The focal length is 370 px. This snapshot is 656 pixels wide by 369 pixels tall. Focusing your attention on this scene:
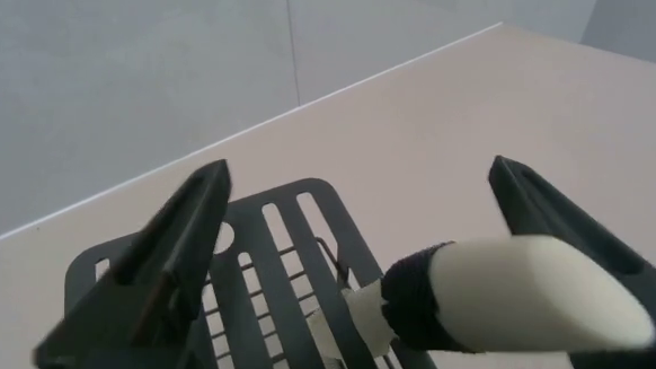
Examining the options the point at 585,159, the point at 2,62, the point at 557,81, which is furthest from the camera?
the point at 557,81

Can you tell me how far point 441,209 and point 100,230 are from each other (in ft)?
1.25

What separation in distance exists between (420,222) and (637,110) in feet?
1.38

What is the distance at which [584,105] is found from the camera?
0.55 metres

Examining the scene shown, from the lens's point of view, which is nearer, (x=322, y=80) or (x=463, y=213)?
(x=463, y=213)

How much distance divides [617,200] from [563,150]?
3.64 inches

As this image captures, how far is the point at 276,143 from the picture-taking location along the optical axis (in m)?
0.52

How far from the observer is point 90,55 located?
0.37 metres

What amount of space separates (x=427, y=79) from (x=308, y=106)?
0.21 metres

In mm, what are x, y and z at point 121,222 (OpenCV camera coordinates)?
(-235, 44, 422)

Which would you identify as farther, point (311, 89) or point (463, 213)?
point (311, 89)

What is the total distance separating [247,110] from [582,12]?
40.91 inches

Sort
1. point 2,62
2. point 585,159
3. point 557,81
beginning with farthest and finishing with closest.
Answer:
point 557,81
point 585,159
point 2,62

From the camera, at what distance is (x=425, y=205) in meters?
0.42

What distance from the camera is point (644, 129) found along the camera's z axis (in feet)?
1.66

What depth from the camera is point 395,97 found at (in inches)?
23.13

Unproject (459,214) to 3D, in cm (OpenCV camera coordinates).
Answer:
(14.4, 3.4, 40.4)

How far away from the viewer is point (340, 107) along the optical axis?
573 mm

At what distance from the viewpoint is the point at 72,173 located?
1.386 feet

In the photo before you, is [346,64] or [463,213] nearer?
[463,213]

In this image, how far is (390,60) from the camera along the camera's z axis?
640 mm

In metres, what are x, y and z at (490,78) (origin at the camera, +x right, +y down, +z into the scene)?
(0.272, -0.177, 0.613)

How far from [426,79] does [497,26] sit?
30.2cm
